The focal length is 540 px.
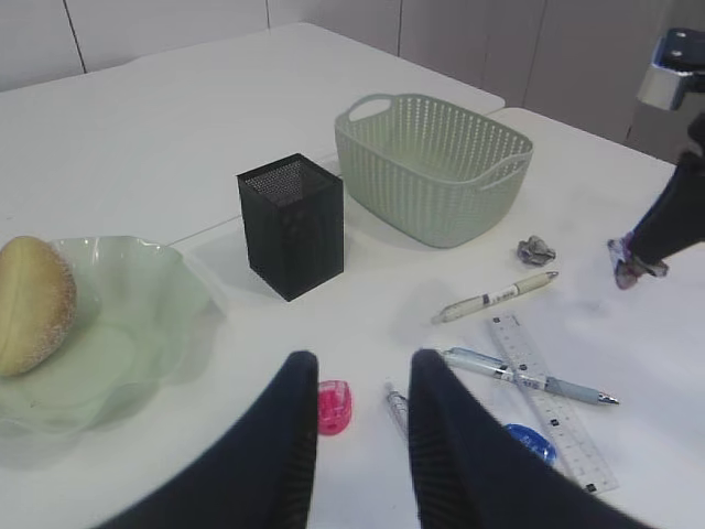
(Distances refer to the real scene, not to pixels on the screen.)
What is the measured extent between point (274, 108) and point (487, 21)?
42.78 inches

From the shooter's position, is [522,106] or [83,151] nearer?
[83,151]

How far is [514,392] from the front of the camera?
437 mm

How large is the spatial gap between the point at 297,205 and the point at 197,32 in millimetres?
809

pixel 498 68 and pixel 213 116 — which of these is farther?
pixel 498 68

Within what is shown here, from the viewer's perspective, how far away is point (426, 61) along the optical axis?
5.247 ft

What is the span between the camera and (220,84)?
0.962 m

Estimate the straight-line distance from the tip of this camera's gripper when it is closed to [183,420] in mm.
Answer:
344

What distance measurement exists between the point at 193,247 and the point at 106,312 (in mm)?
120

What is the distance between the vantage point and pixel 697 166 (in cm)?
33.6

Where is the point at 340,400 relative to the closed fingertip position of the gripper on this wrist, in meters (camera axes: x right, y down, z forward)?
(-0.012, 0.085, 0.290)

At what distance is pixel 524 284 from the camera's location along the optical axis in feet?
1.735

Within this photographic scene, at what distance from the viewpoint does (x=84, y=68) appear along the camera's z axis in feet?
3.323

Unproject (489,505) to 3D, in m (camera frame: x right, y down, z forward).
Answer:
(0.016, 0.031, 0.065)

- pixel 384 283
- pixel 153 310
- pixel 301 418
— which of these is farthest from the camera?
pixel 384 283

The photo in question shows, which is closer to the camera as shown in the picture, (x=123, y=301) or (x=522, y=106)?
(x=123, y=301)

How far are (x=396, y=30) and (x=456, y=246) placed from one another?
105.0cm

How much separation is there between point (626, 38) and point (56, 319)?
1689 mm

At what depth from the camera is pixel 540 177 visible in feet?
2.316

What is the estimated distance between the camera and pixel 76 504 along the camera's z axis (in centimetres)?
36.9

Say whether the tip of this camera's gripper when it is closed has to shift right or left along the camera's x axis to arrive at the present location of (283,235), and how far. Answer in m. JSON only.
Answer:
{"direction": "left", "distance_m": 0.063}

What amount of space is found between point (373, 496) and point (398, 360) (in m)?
0.121

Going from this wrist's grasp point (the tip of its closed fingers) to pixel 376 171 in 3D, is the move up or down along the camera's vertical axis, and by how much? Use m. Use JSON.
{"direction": "up", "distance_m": 0.113}

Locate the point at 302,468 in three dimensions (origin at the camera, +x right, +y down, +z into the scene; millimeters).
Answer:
(-9, 40, 97)

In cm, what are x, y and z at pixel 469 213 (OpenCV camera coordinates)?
(11.9, -3.4, 55.4)

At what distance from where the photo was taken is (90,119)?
0.849 meters

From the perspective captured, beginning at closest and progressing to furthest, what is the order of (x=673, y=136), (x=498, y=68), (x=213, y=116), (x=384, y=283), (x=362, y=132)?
1. (x=384, y=283)
2. (x=362, y=132)
3. (x=213, y=116)
4. (x=673, y=136)
5. (x=498, y=68)
